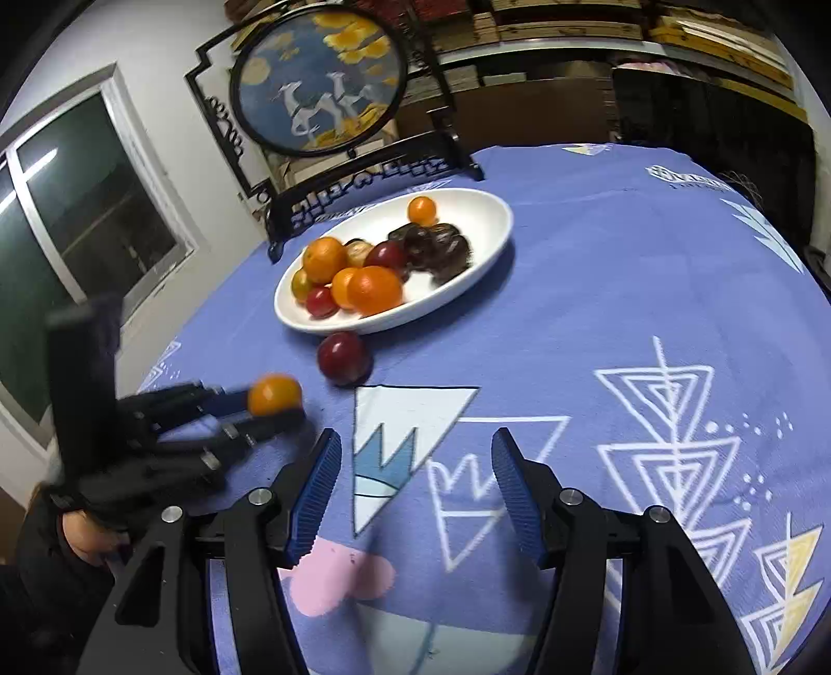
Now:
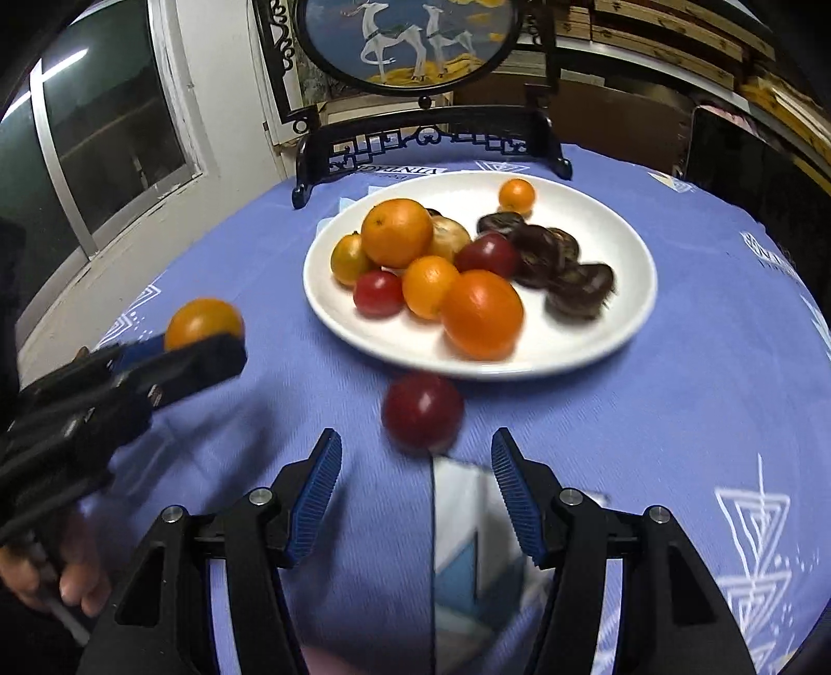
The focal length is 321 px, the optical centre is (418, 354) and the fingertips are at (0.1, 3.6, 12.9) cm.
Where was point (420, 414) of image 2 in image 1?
[333, 355]
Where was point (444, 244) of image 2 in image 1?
[358, 259]
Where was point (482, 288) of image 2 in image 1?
[367, 277]
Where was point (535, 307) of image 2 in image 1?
[427, 282]
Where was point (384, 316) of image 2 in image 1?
[328, 314]
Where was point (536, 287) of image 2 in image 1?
[430, 269]
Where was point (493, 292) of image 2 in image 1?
[374, 277]
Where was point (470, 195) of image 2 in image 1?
[390, 219]
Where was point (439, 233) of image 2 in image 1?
[353, 253]
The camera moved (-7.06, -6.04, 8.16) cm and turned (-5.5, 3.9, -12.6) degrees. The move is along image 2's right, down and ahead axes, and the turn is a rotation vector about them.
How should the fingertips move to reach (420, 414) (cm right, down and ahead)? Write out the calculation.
Match in image 1: (333, 355)
Lens distortion: small
Corrected for the turn = (333, 355) rotated by (5.5, -3.9, 12.6) degrees = (314, 302)
Parallax in y = 302 - 414 = -112 px
Pixels from centre = 302 - 354 = -52 px
Depth = (focal length * move down - pixels from centre * move ahead) / parallax = (321 * (-6.04) - (-52) * 8.16) / (-112) = (-1938.84 - (-424.32)) / (-112) = -1514.52 / (-112) = 13.5 cm
Right of the camera = (x - centre x) * depth / focal length = (420 - 418) * 13.5 / 321 = 0.1 cm
Down from the camera = (y - centre y) * depth / focal length = (414 - 354) * 13.5 / 321 = 2.5 cm
Offset = (right, down, depth) - fingertips = (0.1, 2.5, 13.5) - (0.1, 3.6, 12.9) = (0.0, -1.1, 0.6) cm
If I closed now, would that point be between the fingertips? maybe
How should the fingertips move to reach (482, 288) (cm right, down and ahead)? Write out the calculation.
Match in image 1: (367, 277)
Lens distortion: small
Corrected for the turn = (367, 277) rotated by (5.5, -3.9, 12.6) degrees = (365, 230)
Parallax in x = 365 - 482 = -117 px
Pixels from centre = 365 - 418 = -53 px
Depth = (focal length * move right - pixels from centre * move ahead) / parallax = (321 * (-7.06) - (-53) * 8.16) / (-117) = (-2266.26 - (-432.48)) / (-117) = -1833.78 / (-117) = 15.7 cm
Right of the camera = (x - centre x) * depth / focal length = (482 - 418) * 15.7 / 321 = 3.1 cm
Down from the camera = (y - centre y) * depth / focal length = (288 - 354) * 15.7 / 321 = -3.2 cm
Offset = (right, down, depth) - fingertips = (3.1, -3.2, 15.7) - (0.1, 3.6, 12.9) = (3.0, -6.8, 2.8) cm
If I closed now, would that point be between the fingertips? no
